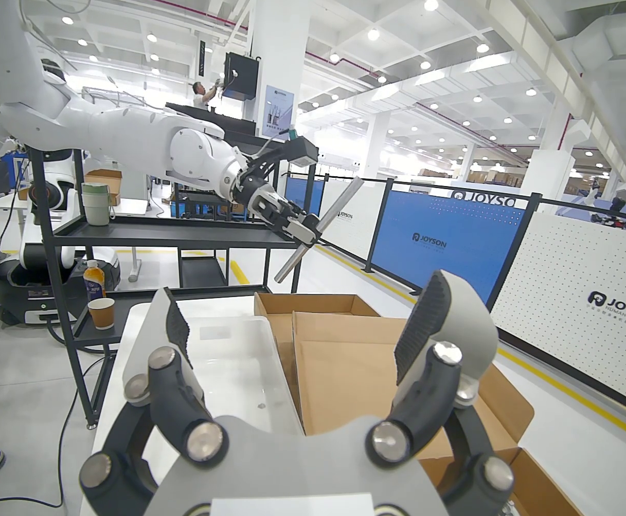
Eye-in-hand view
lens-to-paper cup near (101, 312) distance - 80.4 cm.
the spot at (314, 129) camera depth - 494.6 cm.
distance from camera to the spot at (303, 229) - 39.2 cm.
